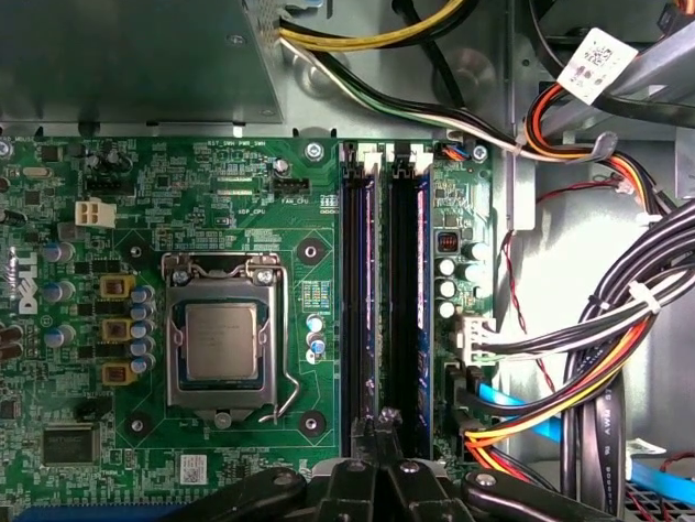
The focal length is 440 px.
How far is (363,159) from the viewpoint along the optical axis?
0.190 m

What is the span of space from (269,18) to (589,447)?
0.180 m

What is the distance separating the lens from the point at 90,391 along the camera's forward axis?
0.186 meters

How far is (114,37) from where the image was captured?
121 mm

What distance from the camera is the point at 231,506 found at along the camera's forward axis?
0.086 meters

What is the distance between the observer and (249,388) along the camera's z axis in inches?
7.25

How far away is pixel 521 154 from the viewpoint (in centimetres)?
18.3

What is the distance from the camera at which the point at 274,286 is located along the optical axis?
18.6 centimetres

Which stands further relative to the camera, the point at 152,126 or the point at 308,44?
the point at 152,126

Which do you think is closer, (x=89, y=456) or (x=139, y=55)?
(x=139, y=55)

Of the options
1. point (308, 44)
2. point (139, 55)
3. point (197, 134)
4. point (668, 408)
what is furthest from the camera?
point (668, 408)

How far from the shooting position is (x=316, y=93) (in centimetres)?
20.0

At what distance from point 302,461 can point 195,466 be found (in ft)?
0.154

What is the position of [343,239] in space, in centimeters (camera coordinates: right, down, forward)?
(-0.2, -0.9, 18.7)

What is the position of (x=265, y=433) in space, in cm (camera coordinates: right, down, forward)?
(-3.6, 7.5, 18.9)

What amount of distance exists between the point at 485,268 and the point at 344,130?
0.289ft

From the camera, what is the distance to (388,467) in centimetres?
10.8

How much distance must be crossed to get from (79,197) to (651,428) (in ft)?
0.952

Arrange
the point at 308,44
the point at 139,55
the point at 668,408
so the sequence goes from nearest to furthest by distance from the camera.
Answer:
the point at 139,55 → the point at 308,44 → the point at 668,408

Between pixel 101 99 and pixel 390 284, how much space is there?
136 millimetres

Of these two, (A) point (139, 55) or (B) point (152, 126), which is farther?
(B) point (152, 126)

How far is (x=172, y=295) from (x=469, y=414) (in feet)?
0.436

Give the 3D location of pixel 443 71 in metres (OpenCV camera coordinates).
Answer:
(0.044, -0.087, 0.200)
